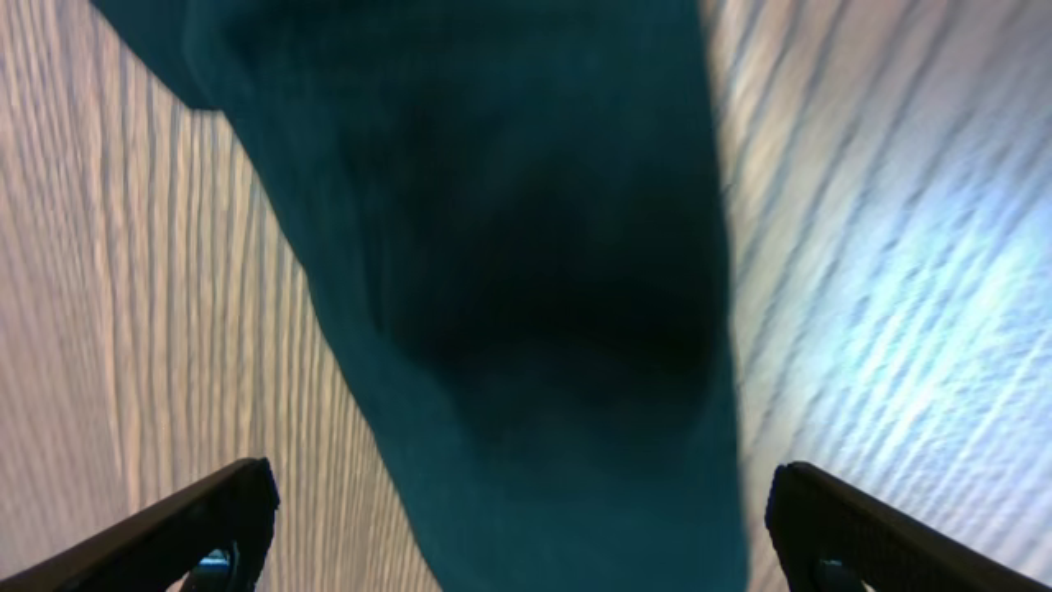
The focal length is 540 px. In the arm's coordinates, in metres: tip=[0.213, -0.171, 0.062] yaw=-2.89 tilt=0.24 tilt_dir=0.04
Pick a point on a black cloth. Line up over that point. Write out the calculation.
Black cloth: at (477, 134)
Spot straight below the gripper: (577, 324)
Gap right in the image ≈ -0.029 m
Gap up in the image ≈ 0.054 m
Image right, in the arm's axes = (cos(yaw), sin(yaw)) = (cos(-2.89), sin(-2.89)) = (-0.969, -0.249)
Image up, in the arm's axes = (-sin(yaw), cos(yaw)) = (0.249, -0.969)
Move = gap right × image right + gap up × image up = -0.029 × (-0.969, -0.249) + 0.054 × (0.249, -0.969) = (0.042, -0.045) m
Target = tip + move = (0.213, -0.171) + (0.042, -0.045) = (0.255, -0.216) m
Distance to move = √(0.042² + (-0.045)²) = 0.062 m
Lined up before moving (within 0.02 m)? 0.062 ≥ 0.02, so no
